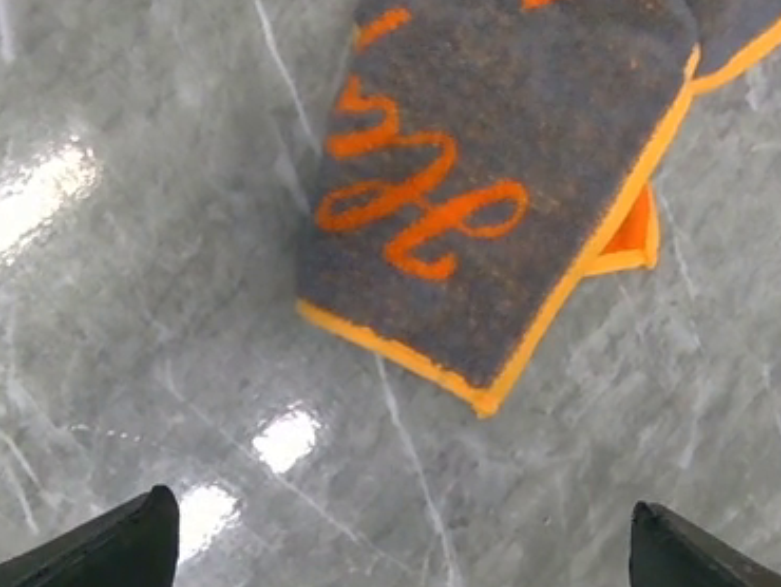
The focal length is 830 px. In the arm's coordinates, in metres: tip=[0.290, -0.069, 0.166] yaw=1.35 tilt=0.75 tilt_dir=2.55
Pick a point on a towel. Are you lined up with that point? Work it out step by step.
Towel: pixel (537, 45)
Spot straight below the gripper: (283, 387)
Error right in the picture ≈ 0.087 m
Error up in the picture ≈ 0.117 m
Picture right, in the arm's axes = (cos(yaw), sin(yaw)) = (cos(1.35), sin(1.35)) = (0.219, 0.976)
Picture up, in the arm's axes = (-sin(yaw), cos(yaw)) = (-0.976, 0.219)
Move = error right × picture right + error up × picture up = 0.087 × (0.219, 0.976) + 0.117 × (-0.976, 0.219) = (-0.095, 0.111) m
Target = tip + move = (0.290, -0.069) + (-0.095, 0.111) = (0.195, 0.042) m
Length of the move = √((-0.095)² + 0.111²) = 0.146 m
Lined up (within 0.02 m)? 0.146 ≥ 0.02, so no
